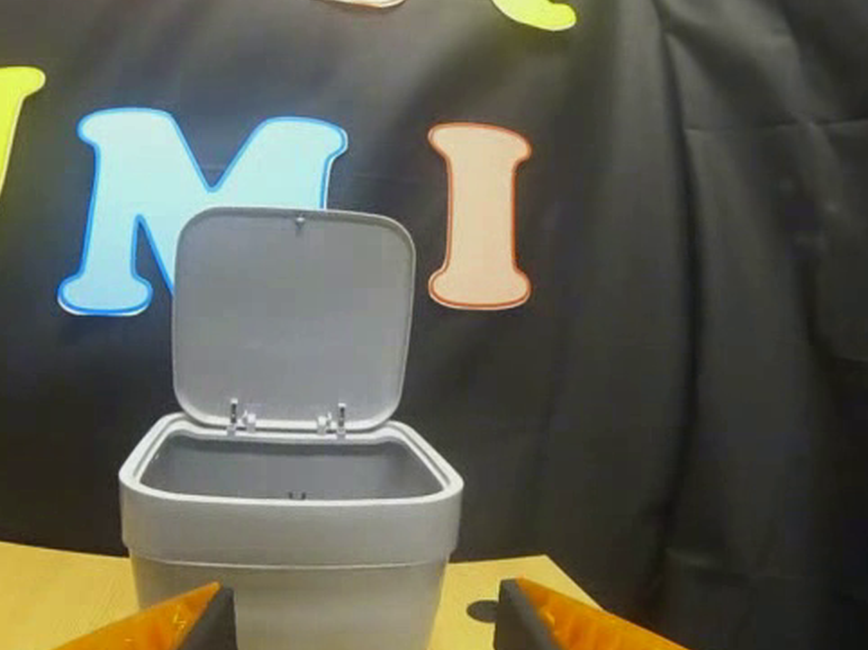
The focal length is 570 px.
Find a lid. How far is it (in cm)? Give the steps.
Pixel: (290, 314)
Edges: (171, 314), (410, 325)
Size in the image = sqrt((410 - 171)**2 + (325 - 314)**2) = 239 px
True size ~ 19.4 cm
Distance = focal length * true size / size in the image = 570 * 19.4 / 239 = 46.3 cm
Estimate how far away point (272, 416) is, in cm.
46.7
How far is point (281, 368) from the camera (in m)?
0.459
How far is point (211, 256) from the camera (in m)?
0.422
